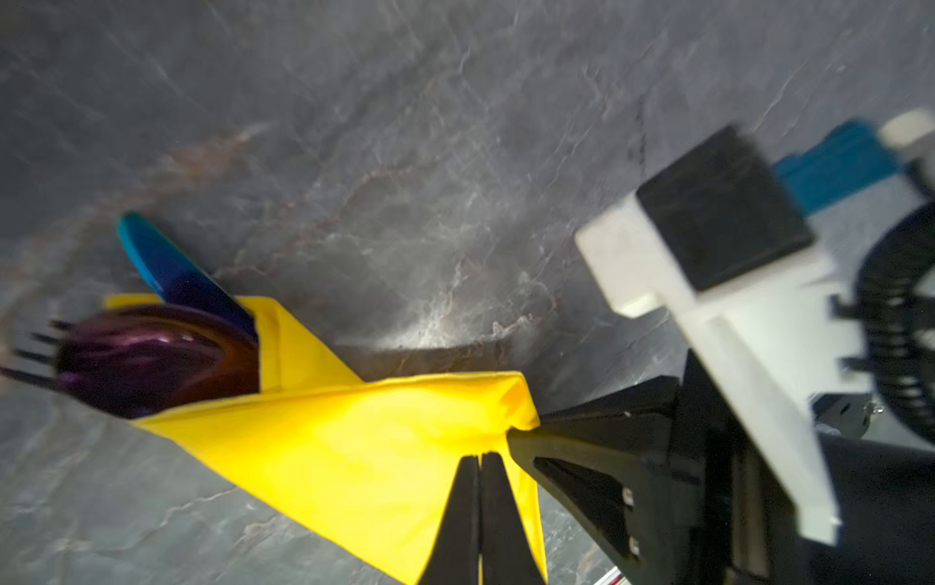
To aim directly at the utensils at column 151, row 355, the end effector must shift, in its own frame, up.
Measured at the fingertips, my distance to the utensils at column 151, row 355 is 0.095 metres.
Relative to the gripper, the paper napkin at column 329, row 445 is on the left.
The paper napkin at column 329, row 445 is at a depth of 0.121 metres.
